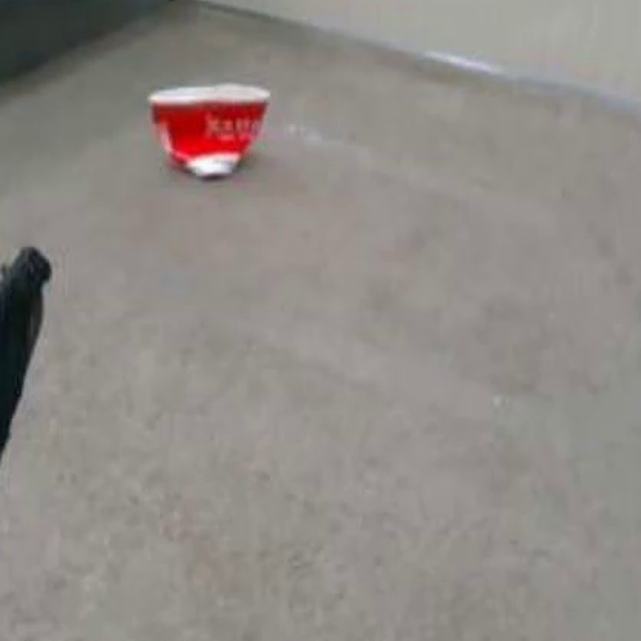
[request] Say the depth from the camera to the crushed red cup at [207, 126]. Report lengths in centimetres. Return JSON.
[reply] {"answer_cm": 99.0}
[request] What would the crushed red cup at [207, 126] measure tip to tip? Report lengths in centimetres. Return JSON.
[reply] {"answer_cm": 13.8}
